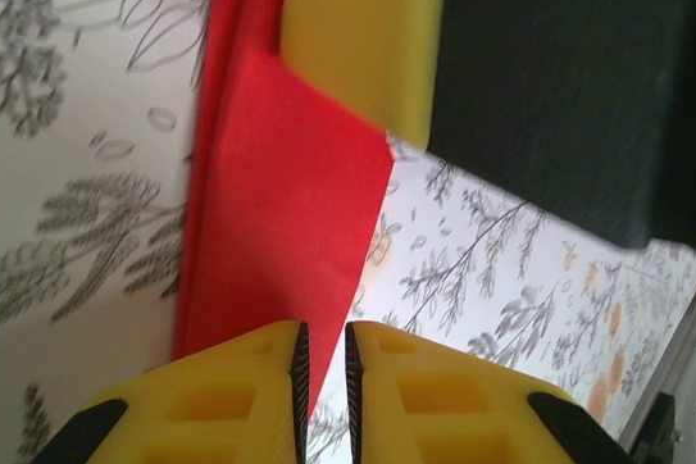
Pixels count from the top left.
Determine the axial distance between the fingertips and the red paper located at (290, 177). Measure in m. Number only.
0.029
